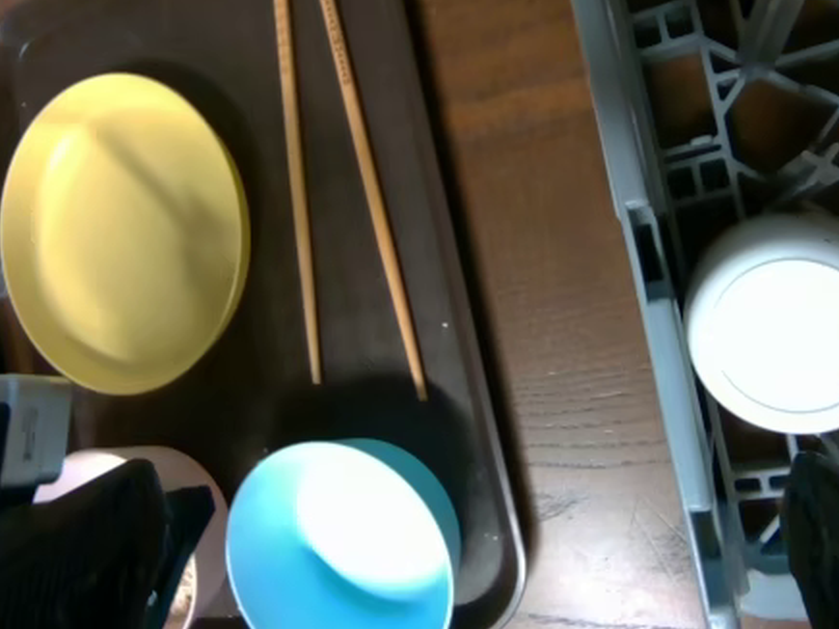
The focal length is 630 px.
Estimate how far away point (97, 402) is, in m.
0.393
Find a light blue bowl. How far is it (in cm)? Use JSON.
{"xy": [301, 587], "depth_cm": 33.5}
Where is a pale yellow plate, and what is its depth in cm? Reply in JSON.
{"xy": [122, 211], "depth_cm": 37.5}
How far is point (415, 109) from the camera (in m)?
0.313
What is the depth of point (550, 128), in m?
0.296
